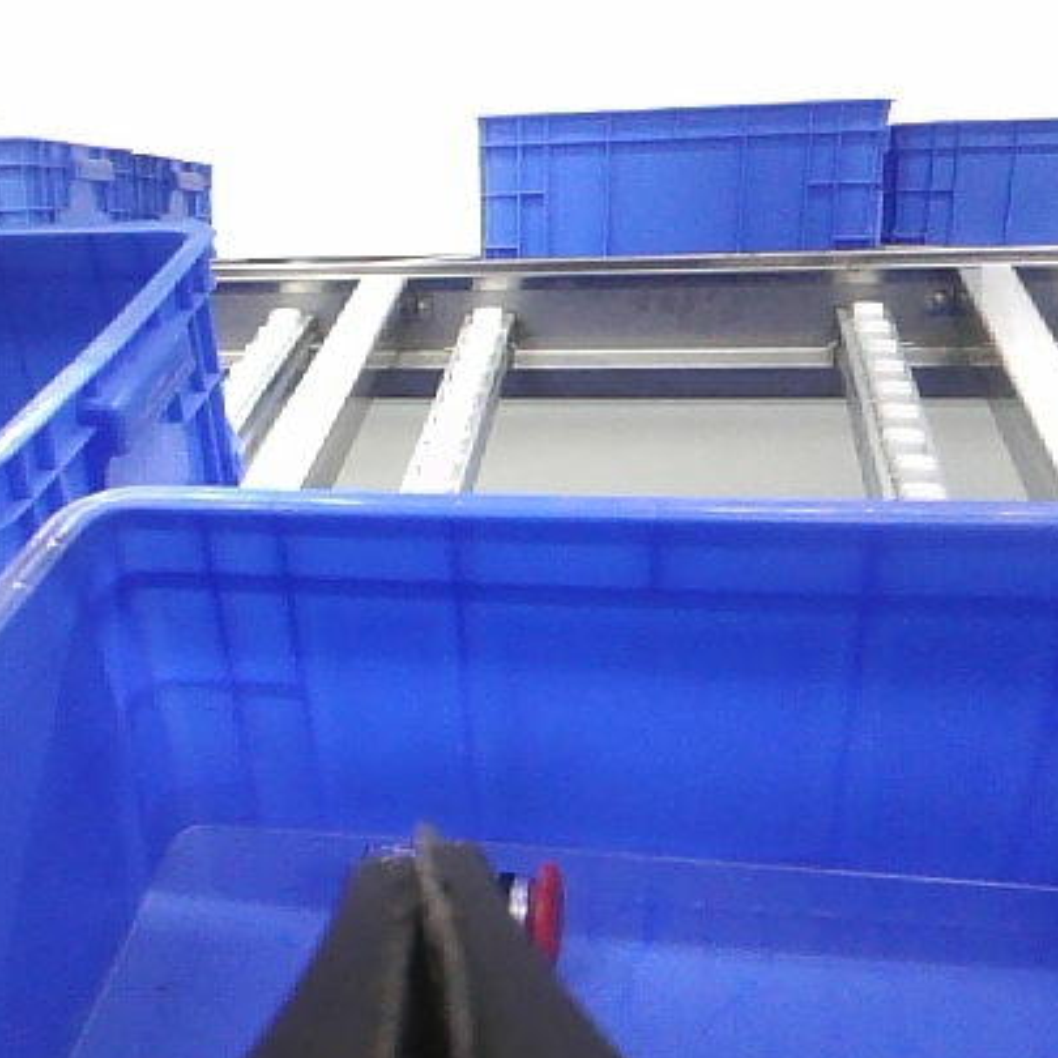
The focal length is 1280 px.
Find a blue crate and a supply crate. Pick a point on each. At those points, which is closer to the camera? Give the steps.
Blue crate: pixel (753, 176), depth ≈ 137.4 cm
Supply crate: pixel (22, 372), depth ≈ 81.9 cm
Comparison: 81.9 < 137.4
Answer: supply crate
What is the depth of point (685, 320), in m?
1.08
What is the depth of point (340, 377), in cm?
94.7
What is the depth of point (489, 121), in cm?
141.5
